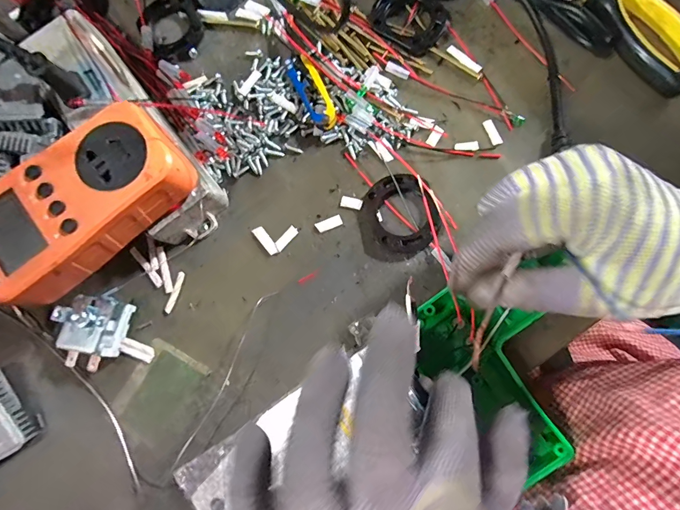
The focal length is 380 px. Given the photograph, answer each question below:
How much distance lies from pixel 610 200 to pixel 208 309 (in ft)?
0.825

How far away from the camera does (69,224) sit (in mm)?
233

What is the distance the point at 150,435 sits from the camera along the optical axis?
0.881ft

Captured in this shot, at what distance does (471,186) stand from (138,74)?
0.270 meters

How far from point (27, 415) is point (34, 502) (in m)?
0.055

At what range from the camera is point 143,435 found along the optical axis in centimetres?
26.9

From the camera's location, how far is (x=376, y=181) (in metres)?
0.278

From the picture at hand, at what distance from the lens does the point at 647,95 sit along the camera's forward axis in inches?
10.18

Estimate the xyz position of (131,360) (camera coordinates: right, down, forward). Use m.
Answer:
(-0.141, 0.073, 0.279)

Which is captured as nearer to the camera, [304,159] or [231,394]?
[231,394]

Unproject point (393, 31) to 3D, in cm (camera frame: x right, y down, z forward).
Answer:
(4.3, -17.5, 29.5)

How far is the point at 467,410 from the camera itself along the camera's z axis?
168 mm

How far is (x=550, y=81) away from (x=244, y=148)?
23.8 centimetres

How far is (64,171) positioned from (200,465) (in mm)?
193

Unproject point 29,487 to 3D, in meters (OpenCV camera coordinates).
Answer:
(-0.201, 0.152, 0.273)

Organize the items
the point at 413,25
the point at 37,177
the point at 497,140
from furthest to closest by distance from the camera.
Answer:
the point at 413,25 → the point at 497,140 → the point at 37,177

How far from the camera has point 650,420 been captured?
176 millimetres

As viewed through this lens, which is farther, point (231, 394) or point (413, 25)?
point (413, 25)

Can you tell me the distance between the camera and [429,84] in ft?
0.945

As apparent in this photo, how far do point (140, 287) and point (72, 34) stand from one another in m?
0.185

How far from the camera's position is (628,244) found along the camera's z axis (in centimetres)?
14.5

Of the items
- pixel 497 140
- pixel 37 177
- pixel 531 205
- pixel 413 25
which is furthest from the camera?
pixel 413 25

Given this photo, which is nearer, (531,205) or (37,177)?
(531,205)
